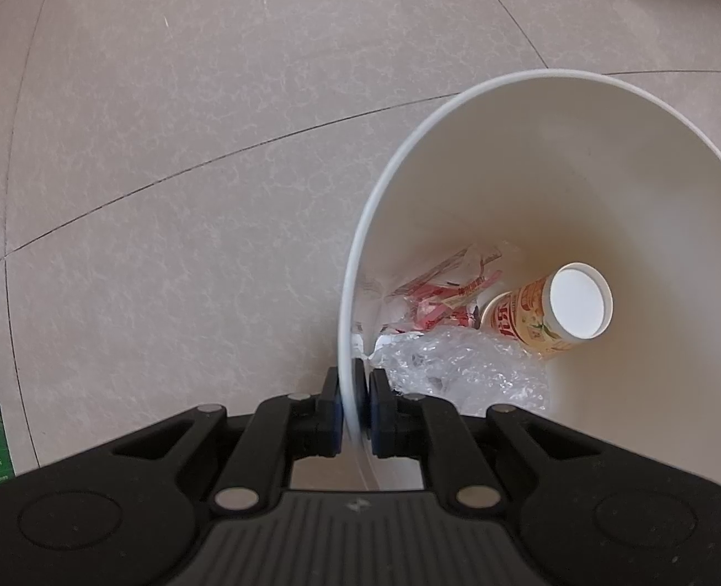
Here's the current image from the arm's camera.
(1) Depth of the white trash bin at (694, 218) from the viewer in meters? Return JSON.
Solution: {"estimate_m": 0.180}
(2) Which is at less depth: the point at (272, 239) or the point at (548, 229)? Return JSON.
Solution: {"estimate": "point at (548, 229)"}
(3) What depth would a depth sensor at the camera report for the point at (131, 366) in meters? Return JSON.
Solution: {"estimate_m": 0.363}
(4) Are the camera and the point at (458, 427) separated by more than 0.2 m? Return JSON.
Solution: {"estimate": false}
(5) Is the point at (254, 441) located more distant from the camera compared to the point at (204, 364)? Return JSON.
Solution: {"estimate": false}
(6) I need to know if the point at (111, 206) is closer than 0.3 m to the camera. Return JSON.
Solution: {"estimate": false}
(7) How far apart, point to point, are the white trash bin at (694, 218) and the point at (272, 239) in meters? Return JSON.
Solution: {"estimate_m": 0.340}
